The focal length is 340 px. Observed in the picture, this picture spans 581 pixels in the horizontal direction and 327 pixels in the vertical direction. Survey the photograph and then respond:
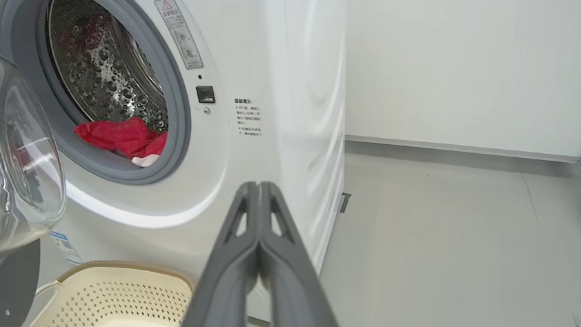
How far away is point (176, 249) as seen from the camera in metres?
0.563

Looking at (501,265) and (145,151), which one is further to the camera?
(501,265)

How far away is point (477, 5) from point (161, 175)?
760mm

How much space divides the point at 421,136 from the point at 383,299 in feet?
1.654

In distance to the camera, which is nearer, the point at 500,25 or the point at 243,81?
the point at 243,81

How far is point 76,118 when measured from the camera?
0.558 metres

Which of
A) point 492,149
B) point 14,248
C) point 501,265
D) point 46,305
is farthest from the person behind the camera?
point 492,149

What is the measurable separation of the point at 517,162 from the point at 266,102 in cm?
98.9

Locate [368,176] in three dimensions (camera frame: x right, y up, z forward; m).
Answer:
(0.228, -0.040, 1.065)

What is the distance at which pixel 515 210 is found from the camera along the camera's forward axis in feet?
2.964

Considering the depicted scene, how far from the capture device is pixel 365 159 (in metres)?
1.142

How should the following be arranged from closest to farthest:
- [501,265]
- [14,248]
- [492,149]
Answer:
1. [14,248]
2. [501,265]
3. [492,149]

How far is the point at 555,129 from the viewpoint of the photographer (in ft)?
2.997

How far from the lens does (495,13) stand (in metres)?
0.808

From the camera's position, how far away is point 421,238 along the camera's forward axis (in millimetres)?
835

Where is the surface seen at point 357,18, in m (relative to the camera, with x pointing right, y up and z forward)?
(0.157, 0.351, 0.885)

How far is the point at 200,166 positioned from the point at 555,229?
830 mm

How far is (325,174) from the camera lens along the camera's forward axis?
0.665 m

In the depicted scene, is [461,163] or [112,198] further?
[461,163]

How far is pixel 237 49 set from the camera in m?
0.346

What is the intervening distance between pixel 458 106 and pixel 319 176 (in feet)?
1.718

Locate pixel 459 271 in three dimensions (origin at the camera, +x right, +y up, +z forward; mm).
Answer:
(351, -228, 749)

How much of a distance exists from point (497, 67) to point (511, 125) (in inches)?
6.47
